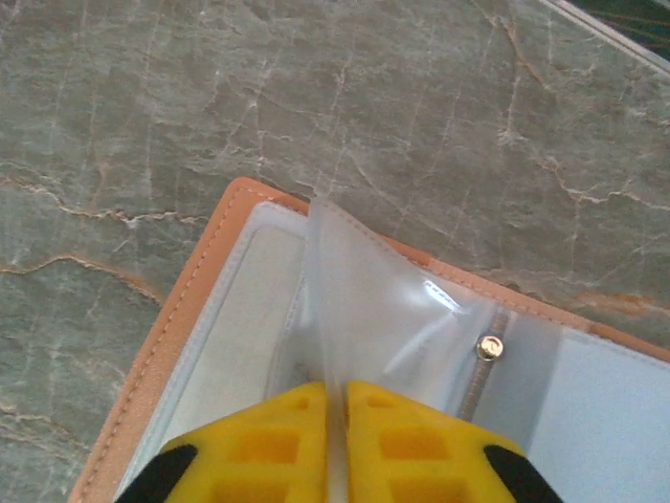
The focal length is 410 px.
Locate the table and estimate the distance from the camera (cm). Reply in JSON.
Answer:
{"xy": [419, 105], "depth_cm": 11.9}

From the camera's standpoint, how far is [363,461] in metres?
0.060

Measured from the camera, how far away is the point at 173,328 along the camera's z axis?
0.107 m

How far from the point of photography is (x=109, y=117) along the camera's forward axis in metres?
0.117

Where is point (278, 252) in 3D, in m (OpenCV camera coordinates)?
(-0.016, 0.001, 0.111)

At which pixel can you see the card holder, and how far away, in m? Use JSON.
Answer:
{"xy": [183, 304], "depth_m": 0.108}

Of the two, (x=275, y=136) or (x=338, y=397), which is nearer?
(x=338, y=397)

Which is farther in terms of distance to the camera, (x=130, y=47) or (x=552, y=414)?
(x=130, y=47)

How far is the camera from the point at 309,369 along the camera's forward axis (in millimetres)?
103

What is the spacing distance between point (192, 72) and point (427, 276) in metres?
0.090

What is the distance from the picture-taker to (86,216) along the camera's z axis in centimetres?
11.2

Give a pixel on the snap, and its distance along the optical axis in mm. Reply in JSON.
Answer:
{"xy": [487, 348], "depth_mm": 105}

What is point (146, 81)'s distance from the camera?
11.9 cm

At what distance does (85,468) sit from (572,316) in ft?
0.433

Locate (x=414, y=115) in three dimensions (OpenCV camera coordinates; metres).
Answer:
(0.022, -0.038, 0.118)

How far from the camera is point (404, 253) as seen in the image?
11.1 centimetres

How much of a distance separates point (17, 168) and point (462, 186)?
0.125 metres

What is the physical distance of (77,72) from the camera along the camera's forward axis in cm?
11.9

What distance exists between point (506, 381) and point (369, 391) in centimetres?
4.2
